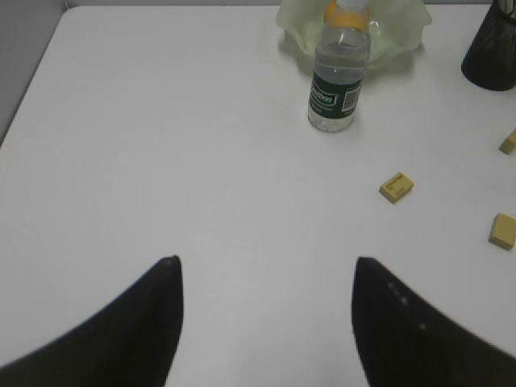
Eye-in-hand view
<question>Using screen coordinates where y increases downward, is the dy needed to move a cursor from the eraser seen at (397, 187) to the bottle seen at (344, 42) positive or negative?
a. positive
b. negative</question>
<answer>b</answer>
<question>From the camera's perspective, should a hand pushing the bottle seen at (344, 42) sideways toward the gripper start on its left or right side?
a. right
b. left</question>
<answer>a</answer>
<question>With pixel x growing to the right, is the eraser seen at (397, 187)'s x-coordinate smaller or larger than the gripper's in the camera image?
a. smaller
b. larger</question>
<answer>b</answer>
